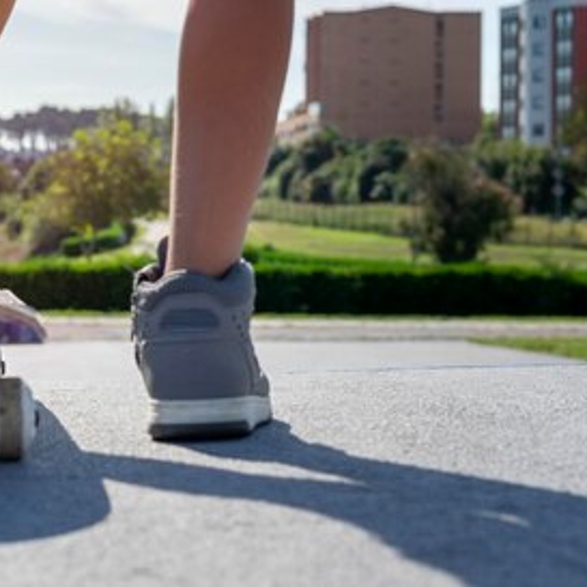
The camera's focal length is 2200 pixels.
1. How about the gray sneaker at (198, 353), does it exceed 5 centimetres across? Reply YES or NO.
YES
